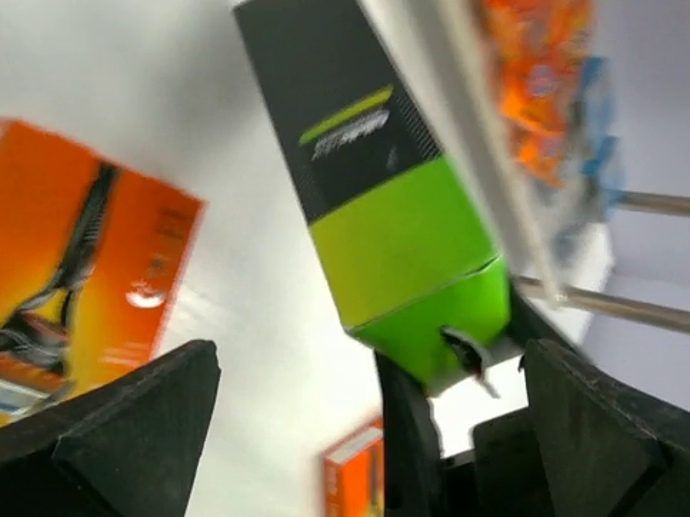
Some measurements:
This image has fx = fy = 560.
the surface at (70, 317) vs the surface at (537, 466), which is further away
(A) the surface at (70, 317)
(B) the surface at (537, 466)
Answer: A
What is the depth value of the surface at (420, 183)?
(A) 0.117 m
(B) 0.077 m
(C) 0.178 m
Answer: C
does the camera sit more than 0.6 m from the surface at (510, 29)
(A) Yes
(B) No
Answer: B
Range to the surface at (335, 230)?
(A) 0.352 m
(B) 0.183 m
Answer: B
